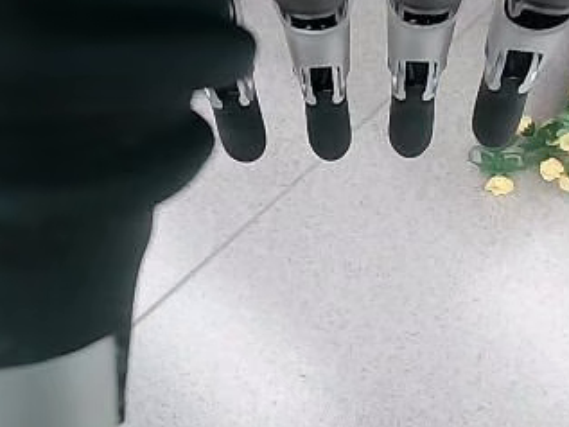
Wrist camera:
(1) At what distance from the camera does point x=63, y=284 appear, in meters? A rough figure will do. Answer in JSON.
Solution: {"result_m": 0.06}
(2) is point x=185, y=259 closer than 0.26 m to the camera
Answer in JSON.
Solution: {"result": false}
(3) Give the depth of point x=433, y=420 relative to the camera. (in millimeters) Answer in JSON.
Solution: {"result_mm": 512}
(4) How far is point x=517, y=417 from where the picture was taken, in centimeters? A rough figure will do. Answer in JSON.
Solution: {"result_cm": 50}
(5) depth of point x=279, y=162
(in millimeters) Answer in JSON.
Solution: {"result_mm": 628}
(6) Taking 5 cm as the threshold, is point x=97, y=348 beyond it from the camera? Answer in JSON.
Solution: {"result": true}
